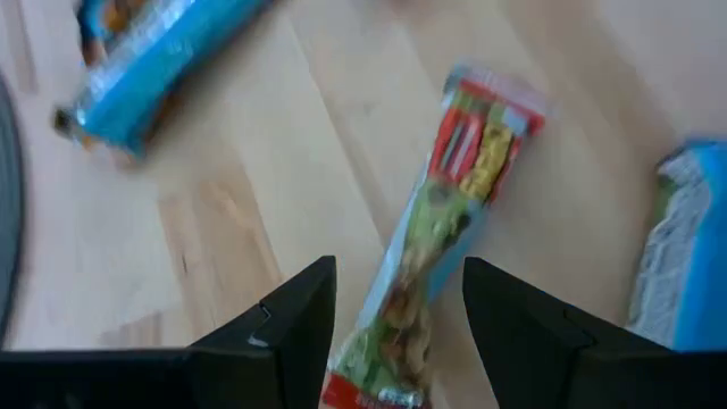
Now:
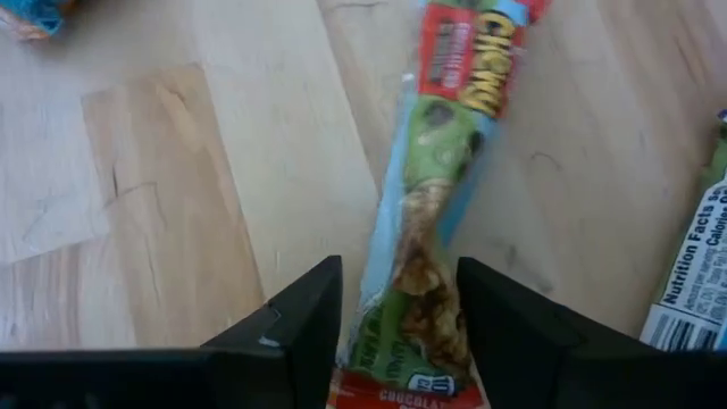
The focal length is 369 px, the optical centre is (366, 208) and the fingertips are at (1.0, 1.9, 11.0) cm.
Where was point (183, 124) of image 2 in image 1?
[232, 213]
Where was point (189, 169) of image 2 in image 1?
[239, 248]
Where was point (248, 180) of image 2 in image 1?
[284, 251]
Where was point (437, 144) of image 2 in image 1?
[432, 219]
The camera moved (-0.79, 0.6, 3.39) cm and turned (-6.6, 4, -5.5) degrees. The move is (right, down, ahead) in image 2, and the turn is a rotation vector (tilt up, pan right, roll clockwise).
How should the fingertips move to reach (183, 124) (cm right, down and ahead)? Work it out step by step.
Same point in image 1: (232, 213)
Lens distortion: small
Corrected for the turn = (232, 213) rotated by (6.6, -4, 5.5) degrees = (203, 155)
Parallax in y = 155 - 124 = 31 px
Pixels from centre = 155 - 208 = -53 px
Depth = (focal length * move down - pixels from centre * move ahead) / parallax = (369 * 0.6 - (-53) * 3.39) / 31 = (221.4 - (-179.67)) / 31 = 401.07 / 31 = 12.9 cm
Right of the camera = (x - centre x) * depth / focal length = (183 - 366) * 12.9 / 369 = -6.4 cm
Down from the camera = (y - centre y) * depth / focal length = (124 - 208) * 12.9 / 369 = -2.9 cm
Offset = (right, down, depth) - fingertips = (-6.4, -2.9, 12.9) - (1.0, 1.9, 11.0) = (-7.4, -4.8, 1.9) cm
Between the fingers? no
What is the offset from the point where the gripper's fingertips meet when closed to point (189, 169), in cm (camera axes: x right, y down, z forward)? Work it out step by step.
Same point in image 1: (239, 248)
Lens distortion: small
Corrected for the turn = (239, 248) rotated by (6.6, -4, 5.5) degrees = (209, 192)
Parallax in y = 192 - 169 = 23 px
Pixels from centre = 192 - 208 = -16 px
Depth = (focal length * move down - pixels from centre * move ahead) / parallax = (369 * 0.6 - (-16) * 3.39) / 23 = (221.4 - (-54.24)) / 23 = 275.64 / 23 = 12.0 cm
Right of the camera = (x - centre x) * depth / focal length = (189 - 366) * 12.0 / 369 = -5.8 cm
Down from the camera = (y - centre y) * depth / focal length = (169 - 208) * 12.0 / 369 = -1.3 cm
Offset = (right, down, depth) - fingertips = (-5.8, -1.3, 12.0) - (1.0, 1.9, 11.0) = (-6.8, -3.2, 1.0) cm
Between the fingers? no
